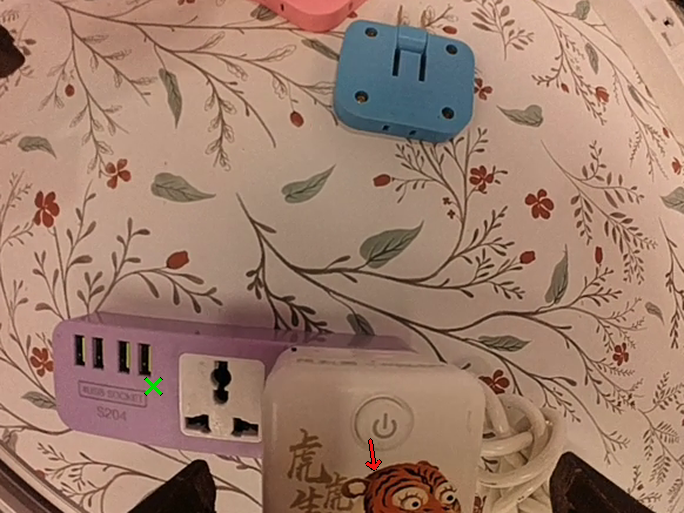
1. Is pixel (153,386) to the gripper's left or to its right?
Left
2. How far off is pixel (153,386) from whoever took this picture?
136 millimetres
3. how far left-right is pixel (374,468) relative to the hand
Left by 2 millimetres
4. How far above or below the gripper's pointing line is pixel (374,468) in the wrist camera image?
Up by 10 millimetres
